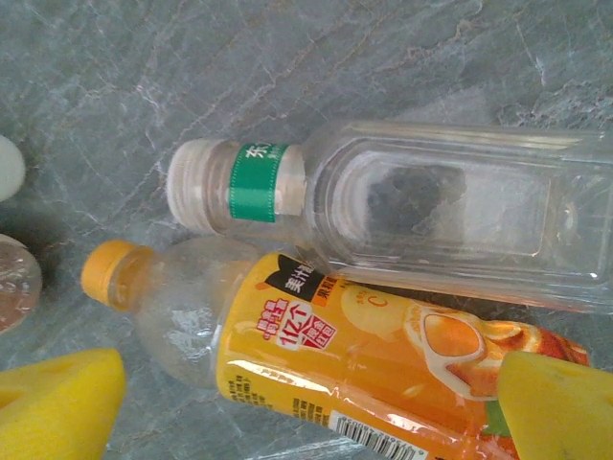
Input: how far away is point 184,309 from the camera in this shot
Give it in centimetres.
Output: 14.6 centimetres
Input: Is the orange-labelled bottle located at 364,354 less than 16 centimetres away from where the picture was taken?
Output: Yes
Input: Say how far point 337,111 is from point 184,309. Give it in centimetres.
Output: 11.3 centimetres
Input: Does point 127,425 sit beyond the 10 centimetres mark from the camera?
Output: Yes
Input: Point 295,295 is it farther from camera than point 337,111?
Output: No
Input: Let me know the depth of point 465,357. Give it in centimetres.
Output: 12.2 centimetres
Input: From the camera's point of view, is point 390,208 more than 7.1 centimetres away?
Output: Yes
